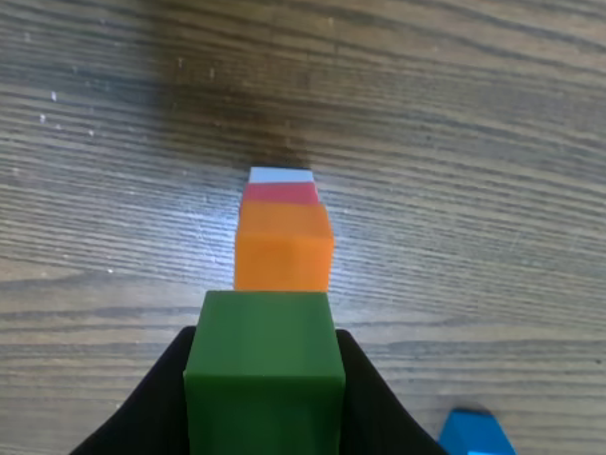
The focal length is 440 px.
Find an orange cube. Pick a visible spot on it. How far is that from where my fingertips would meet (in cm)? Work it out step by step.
Where the fingertips would meet: at (263, 353), depth ≈ 9.9 cm
Orange cube: at (283, 239), depth ≈ 12.4 cm
Forward = object depth - fingertip depth = 12.4 - 9.9 = 2.5 cm
Right of the fingertips ≈ 0.6 cm
Down from the fingertips ≈ -2.5 cm
Distance = √(forward² + right² + down²) = √(2.5² + 0.6² + (-2.5)²) = 3.6 cm
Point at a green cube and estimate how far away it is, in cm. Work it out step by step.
Location: (266, 370)
Edges: (184, 372), (343, 372)
Size in the image = 343 - 184 = 159 px
Real size ≈ 2.8 cm
Distance from the camera = focal length · real size / size in the image = 440 · 2.8 / 159 = 7.7 cm
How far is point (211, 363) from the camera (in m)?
0.080
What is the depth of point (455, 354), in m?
0.218
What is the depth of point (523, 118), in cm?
17.6
